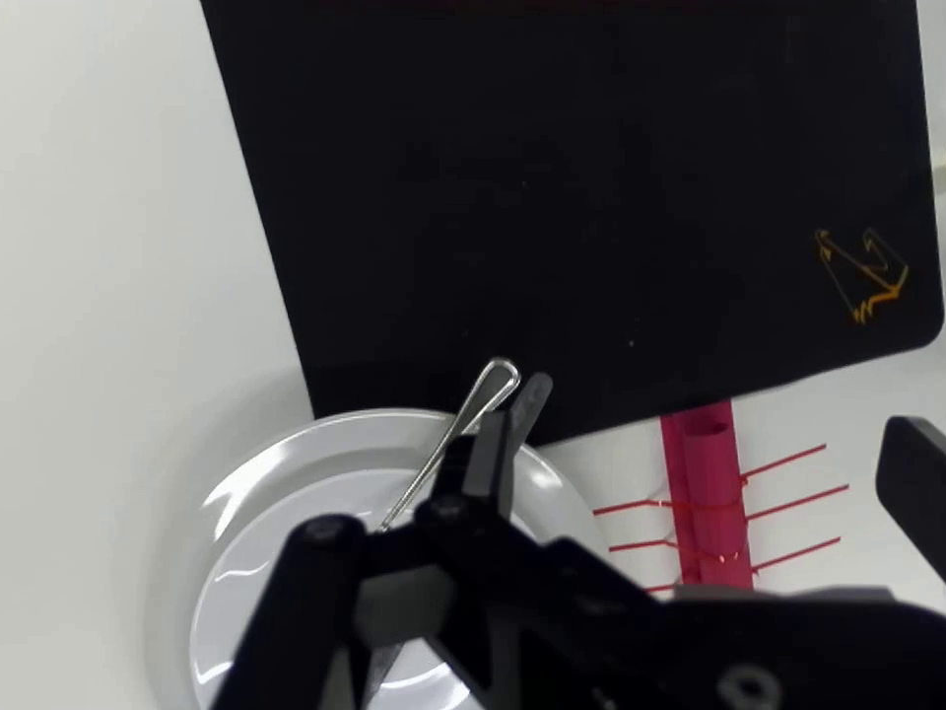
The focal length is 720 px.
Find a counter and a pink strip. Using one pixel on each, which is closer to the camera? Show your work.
Counter: at (90, 248), depth: about 33.5 cm
Pink strip: at (714, 473), depth: about 38.2 cm
Depths: 33.5 < 38.2
Answer: counter
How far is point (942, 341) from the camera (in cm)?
42.4
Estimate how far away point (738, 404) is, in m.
0.407
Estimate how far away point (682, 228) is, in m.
0.381
